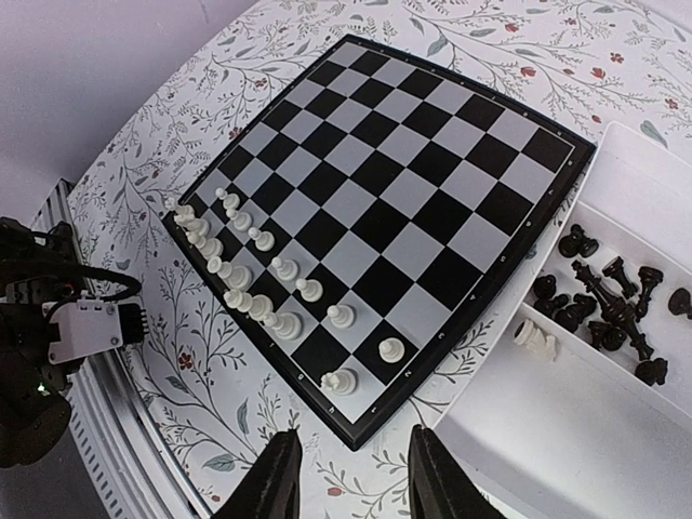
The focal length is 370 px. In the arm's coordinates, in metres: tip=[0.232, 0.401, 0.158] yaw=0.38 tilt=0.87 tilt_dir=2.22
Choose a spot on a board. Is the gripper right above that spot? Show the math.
Board: at (407, 183)
Spot straight below the gripper: (420, 417)
Offset right in the image ≈ 0.005 m, after correcting for the viewing angle (in raw pixels, the point is left of the landing spot)
Offset up in the image ≈ 0.165 m
Image right, in the arm's axes = (cos(yaw), sin(yaw)) = (cos(0.38), sin(0.38)) = (0.929, 0.371)
Image up, in the arm's axes = (-sin(yaw), cos(yaw)) = (-0.371, 0.929)
Move = offset right · image right + offset up · image up = 0.005 · (0.929, 0.371) + 0.165 · (-0.371, 0.929) = (-0.057, 0.155) m
Target = tip + move = (0.232, 0.401) + (-0.057, 0.155) = (0.175, 0.556) m
Distance to move = √((-0.057)² + 0.155²) = 0.165 m
Lined up (within 0.02 m)? 0.165 ≥ 0.02, so no
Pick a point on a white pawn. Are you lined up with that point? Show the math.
White pawn: at (310, 289)
Spot straight below the gripper: (420, 417)
Offset right in the image ≈ -0.065 m
Offset up in the image ≈ 0.090 m
Image right, in the arm's axes = (cos(yaw), sin(yaw)) = (cos(0.38), sin(0.38)) = (0.929, 0.371)
Image up, in the arm's axes = (-sin(yaw), cos(yaw)) = (-0.371, 0.929)
Move = offset right · image right + offset up · image up = -0.065 · (0.929, 0.371) + 0.090 · (-0.371, 0.929) = (-0.094, 0.059) m
Target = tip + move = (0.232, 0.401) + (-0.094, 0.059) = (0.138, 0.460) m
Distance to move = √((-0.094)² + 0.059²) = 0.111 m
Lined up (within 0.02 m)? 0.111 ≥ 0.02, so no
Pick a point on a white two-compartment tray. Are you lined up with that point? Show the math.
White two-compartment tray: at (566, 438)
Spot straight below the gripper: (420, 417)
Offset right in the image ≈ 0.096 m
Offset up in the image ≈ -0.024 m
Image right, in the arm's axes = (cos(yaw), sin(yaw)) = (cos(0.38), sin(0.38)) = (0.929, 0.371)
Image up, in the arm's axes = (-sin(yaw), cos(yaw)) = (-0.371, 0.929)
Move = offset right · image right + offset up · image up = 0.096 · (0.929, 0.371) + (-0.024) · (-0.371, 0.929) = (0.098, 0.013) m
Target = tip + move = (0.232, 0.401) + (0.098, 0.013) = (0.330, 0.414) m
Distance to move = √(0.098² + 0.013²) = 0.099 m
Lined up (within 0.02 m)? 0.099 ≥ 0.02, so no
